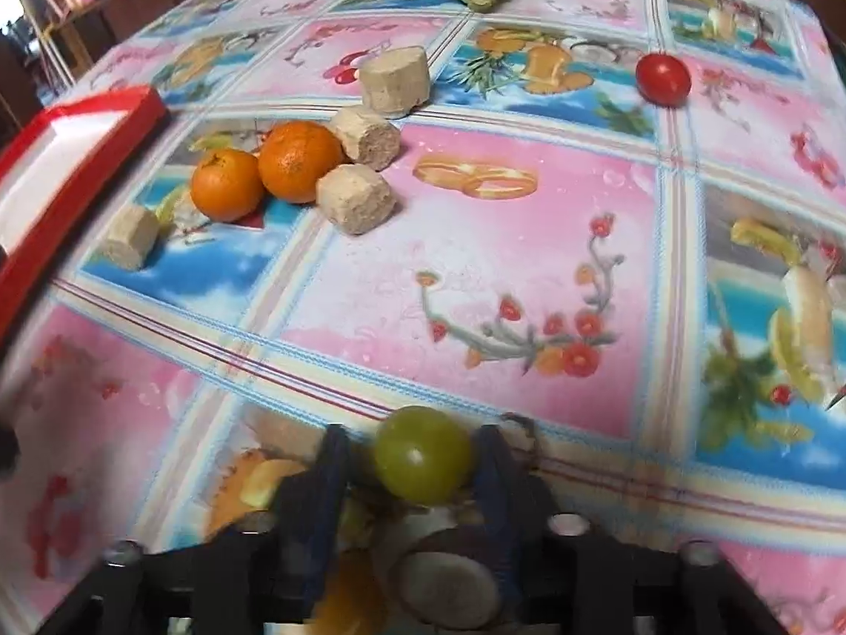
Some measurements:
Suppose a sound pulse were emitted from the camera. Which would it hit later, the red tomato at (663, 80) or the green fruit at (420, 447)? The red tomato.
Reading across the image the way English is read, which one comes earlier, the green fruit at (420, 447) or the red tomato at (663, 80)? The green fruit.
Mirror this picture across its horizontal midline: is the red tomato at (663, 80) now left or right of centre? Right.
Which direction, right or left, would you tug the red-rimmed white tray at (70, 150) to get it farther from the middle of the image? Left.
